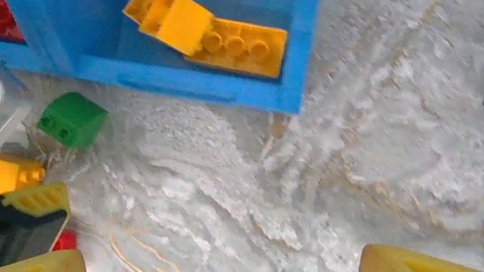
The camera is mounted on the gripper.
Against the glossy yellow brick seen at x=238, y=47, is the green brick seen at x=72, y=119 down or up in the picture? down
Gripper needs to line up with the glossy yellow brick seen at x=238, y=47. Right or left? right
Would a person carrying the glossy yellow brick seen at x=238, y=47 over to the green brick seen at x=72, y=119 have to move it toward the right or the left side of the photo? left
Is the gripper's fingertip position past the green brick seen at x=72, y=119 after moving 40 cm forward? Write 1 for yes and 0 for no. 1
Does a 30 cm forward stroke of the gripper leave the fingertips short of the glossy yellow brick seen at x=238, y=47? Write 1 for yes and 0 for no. 0
